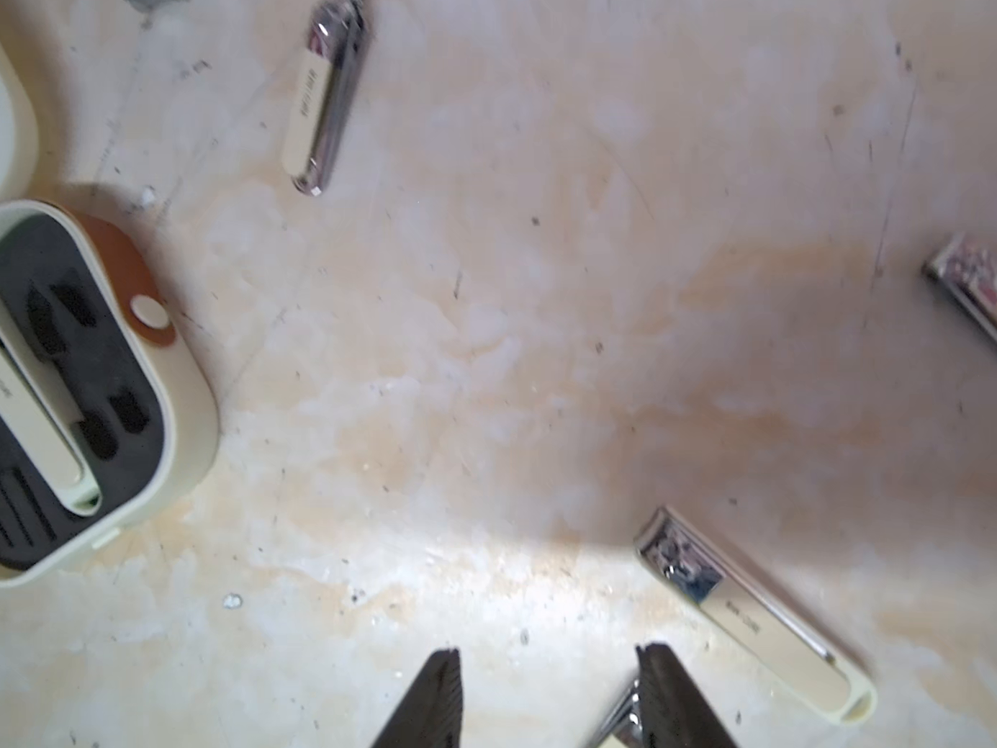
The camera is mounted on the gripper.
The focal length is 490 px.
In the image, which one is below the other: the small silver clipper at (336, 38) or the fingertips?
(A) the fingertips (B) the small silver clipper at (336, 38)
(A) the fingertips
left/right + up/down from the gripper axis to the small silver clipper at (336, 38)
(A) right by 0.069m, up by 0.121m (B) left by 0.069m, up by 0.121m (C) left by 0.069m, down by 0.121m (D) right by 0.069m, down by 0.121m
(B) left by 0.069m, up by 0.121m
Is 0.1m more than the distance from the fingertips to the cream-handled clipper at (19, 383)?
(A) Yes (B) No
(B) No
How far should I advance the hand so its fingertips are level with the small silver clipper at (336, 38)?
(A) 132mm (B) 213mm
(A) 132mm
